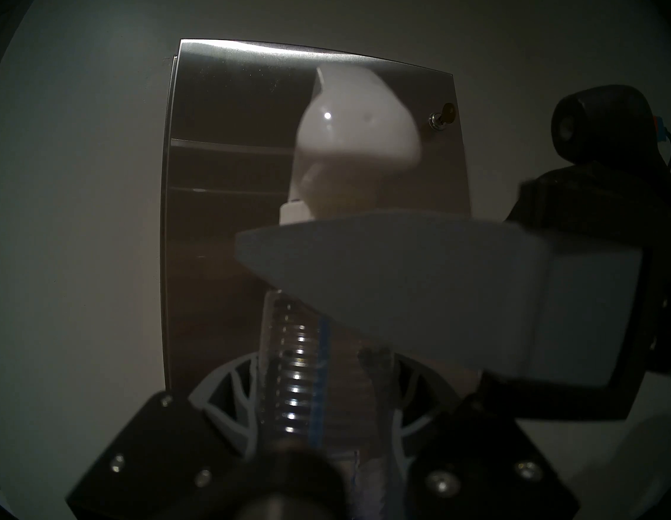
Operator: Tell me the distance from the viewpoint to the spot at (117, 359).
Robot: 0.250 meters
Operator: how far away is the spot at (235, 157) from the camera in this shot
Robot: 0.248 meters
Operator: Tell me how far into the scene the spot at (267, 71) sits, measured from the camera.
Robot: 0.261 meters
Operator: I'd like the distance from the camera to the spot at (111, 237).
Robot: 0.258 meters
Operator: What is the true 3D distance from the spot at (117, 359) to the spot at (111, 237)?
Robot: 0.122 meters
